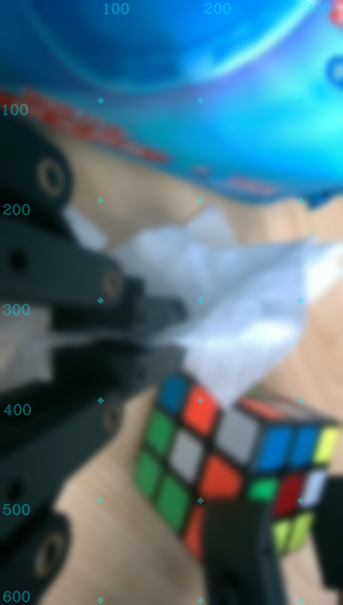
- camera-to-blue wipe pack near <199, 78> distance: 6.5 centimeters
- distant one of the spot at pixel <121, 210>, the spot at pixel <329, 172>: The spot at pixel <121, 210>
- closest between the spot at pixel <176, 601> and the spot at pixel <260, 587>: The spot at pixel <260, 587>
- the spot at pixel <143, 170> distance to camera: 12.5 centimeters
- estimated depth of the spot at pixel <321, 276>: 10.0 centimeters
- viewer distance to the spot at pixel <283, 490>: 11.0 centimeters
